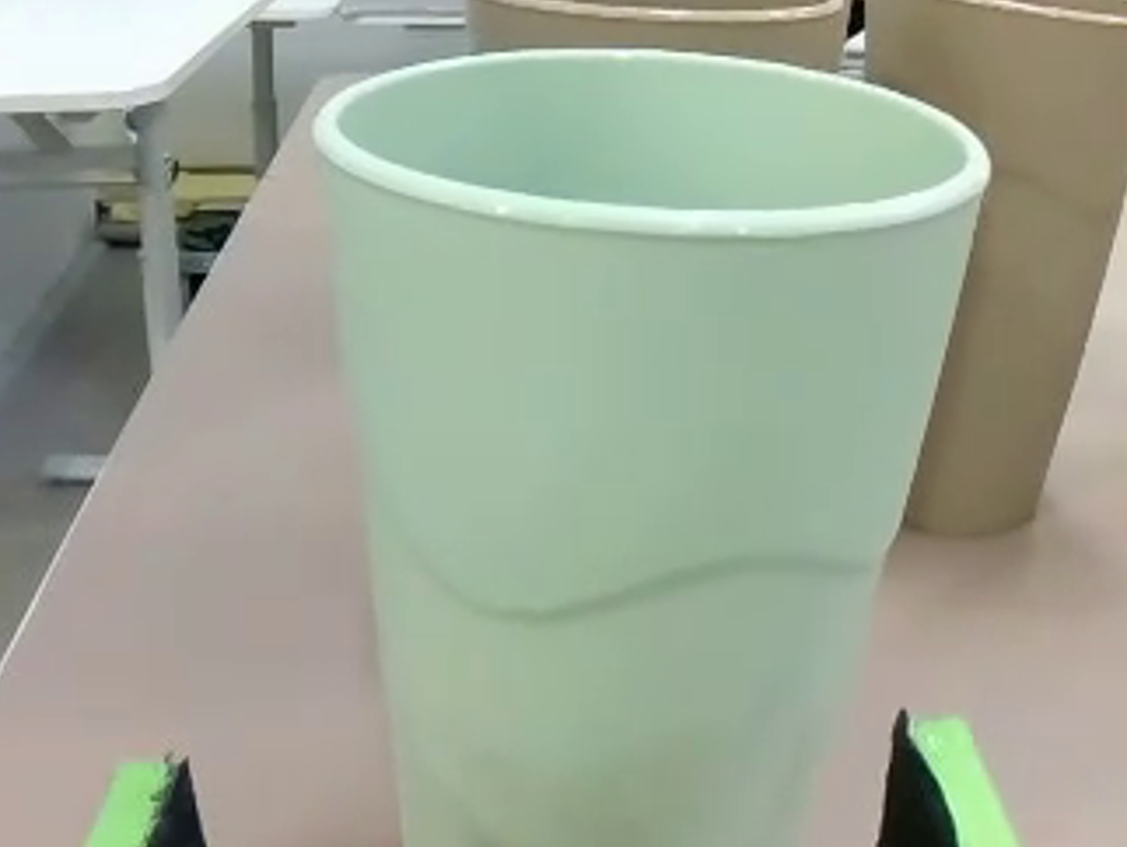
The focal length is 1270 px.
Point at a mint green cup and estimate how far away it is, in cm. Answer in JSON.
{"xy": [649, 281], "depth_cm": 13.4}
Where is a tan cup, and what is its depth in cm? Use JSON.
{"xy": [1037, 57], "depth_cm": 29.1}
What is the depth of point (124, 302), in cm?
297.8
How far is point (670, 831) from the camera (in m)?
0.17
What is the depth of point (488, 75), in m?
0.20
